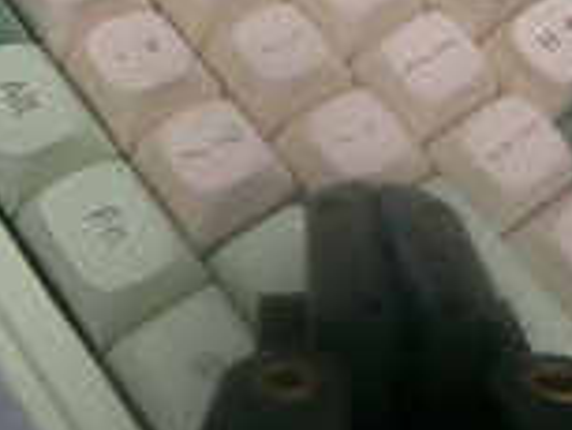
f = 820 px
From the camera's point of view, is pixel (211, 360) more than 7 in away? no
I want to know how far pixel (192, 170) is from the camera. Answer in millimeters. 112 mm
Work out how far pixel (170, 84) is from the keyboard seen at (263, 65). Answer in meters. 0.014 m
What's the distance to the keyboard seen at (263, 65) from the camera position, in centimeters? 12.1 cm
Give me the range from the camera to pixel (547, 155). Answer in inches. 4.7 in
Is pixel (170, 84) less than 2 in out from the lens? no
